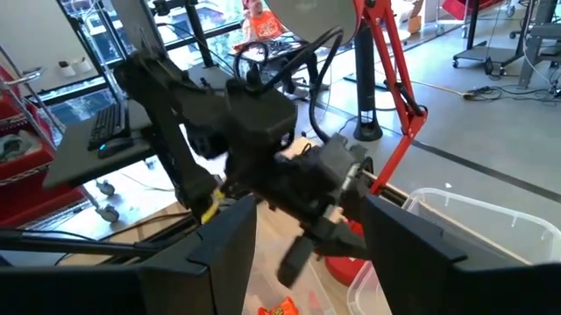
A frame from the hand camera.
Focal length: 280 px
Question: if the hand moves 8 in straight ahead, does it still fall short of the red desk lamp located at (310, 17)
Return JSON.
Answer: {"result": true}

